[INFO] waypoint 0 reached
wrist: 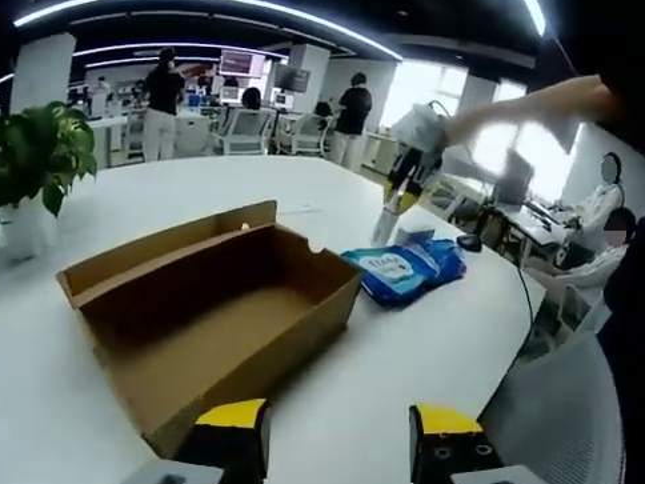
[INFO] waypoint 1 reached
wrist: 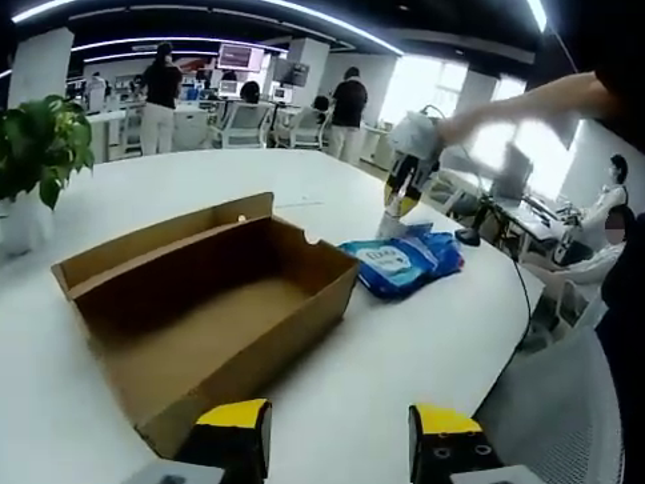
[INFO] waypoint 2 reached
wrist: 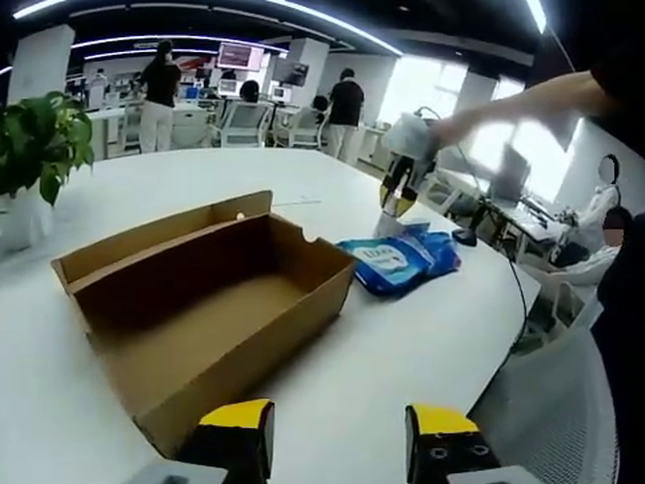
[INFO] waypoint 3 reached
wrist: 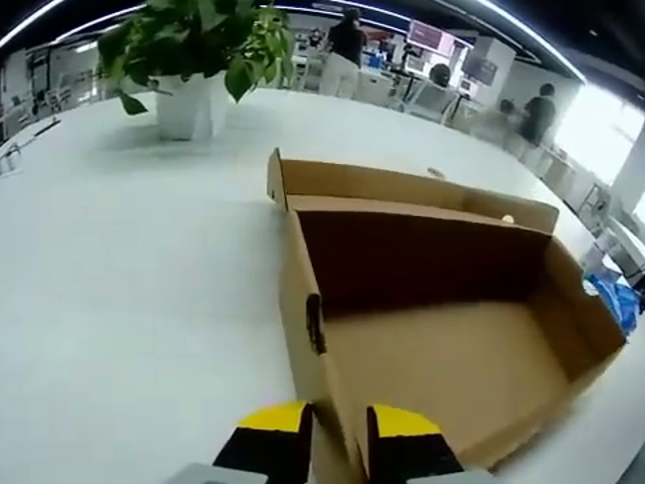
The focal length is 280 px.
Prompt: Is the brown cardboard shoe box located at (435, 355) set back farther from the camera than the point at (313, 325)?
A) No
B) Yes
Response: B

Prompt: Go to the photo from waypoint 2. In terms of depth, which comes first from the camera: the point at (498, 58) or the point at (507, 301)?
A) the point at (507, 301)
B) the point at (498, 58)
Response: A

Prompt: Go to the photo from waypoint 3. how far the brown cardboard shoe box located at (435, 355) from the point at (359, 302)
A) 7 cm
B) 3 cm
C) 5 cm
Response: A

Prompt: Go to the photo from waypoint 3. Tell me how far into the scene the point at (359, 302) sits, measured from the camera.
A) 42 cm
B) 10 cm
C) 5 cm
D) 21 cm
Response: D

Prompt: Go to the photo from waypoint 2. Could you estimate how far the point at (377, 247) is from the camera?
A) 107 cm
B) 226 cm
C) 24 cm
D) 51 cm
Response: D

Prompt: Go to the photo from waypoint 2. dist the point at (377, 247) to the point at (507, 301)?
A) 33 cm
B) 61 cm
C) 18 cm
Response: A

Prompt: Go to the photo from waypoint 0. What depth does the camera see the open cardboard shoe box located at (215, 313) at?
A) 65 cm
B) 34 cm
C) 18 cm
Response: B

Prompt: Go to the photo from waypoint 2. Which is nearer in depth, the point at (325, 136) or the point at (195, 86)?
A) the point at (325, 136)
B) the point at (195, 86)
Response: A

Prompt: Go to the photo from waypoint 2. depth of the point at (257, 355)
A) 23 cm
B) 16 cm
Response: A

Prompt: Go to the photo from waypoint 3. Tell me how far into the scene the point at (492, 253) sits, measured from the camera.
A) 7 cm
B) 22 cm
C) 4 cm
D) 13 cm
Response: B

